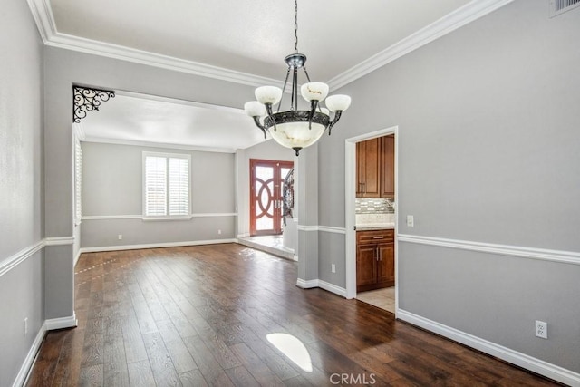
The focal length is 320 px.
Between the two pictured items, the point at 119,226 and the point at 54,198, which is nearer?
the point at 54,198

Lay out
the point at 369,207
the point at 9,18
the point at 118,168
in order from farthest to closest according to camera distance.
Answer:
1. the point at 118,168
2. the point at 369,207
3. the point at 9,18

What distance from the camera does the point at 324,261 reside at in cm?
463

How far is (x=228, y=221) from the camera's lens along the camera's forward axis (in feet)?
31.3

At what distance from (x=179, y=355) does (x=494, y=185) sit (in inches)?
118

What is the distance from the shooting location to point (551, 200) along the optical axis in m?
2.29

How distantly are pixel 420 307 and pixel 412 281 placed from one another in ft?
0.86

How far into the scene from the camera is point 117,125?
21.0ft

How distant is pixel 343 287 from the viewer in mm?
4266

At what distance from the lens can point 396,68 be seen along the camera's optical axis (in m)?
3.52

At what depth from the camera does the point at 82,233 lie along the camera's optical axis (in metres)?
7.60

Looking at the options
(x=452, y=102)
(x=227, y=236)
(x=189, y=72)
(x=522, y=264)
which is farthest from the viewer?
(x=227, y=236)

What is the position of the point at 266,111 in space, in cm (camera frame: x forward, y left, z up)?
(222, 16, 57)

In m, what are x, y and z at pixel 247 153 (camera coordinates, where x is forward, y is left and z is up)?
(9.55, 1.27, 1.20)

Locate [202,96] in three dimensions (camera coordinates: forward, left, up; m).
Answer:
(3.94, 1.09, 1.21)

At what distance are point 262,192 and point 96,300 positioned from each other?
242 inches

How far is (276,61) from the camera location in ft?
12.4

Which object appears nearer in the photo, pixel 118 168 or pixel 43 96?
pixel 43 96

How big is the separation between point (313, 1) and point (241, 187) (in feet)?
23.3

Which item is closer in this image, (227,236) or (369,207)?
(369,207)

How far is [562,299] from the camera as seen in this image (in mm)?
2240

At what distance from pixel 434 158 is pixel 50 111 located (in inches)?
152

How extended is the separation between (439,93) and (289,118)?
1813 mm
